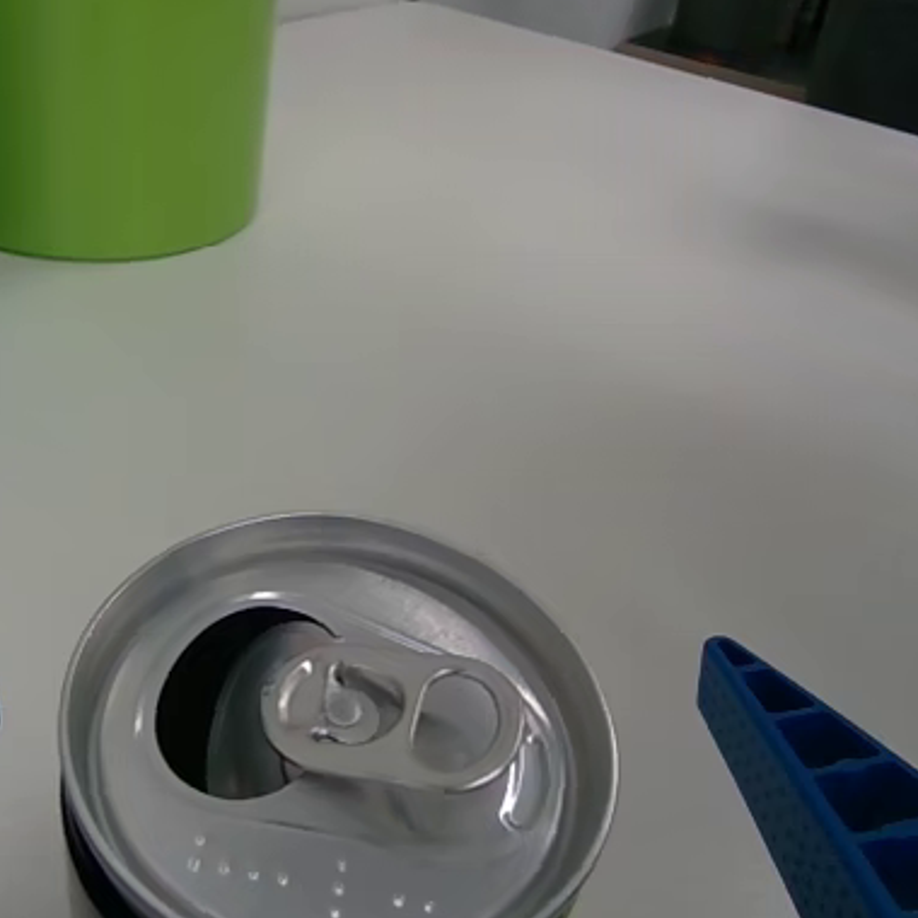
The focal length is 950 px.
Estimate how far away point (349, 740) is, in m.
0.089
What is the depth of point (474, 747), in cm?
8.8
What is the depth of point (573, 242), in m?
0.457
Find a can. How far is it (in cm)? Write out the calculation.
Pixel: (312, 839)
Edge pixels: (68, 844), (600, 844)
Size in pixels = 600 - 68 = 532 px
True size ≈ 4.6 cm
Distance from the camera = focal length · true size / size in pixels = 950 · 4.6 / 532 = 8.2 cm
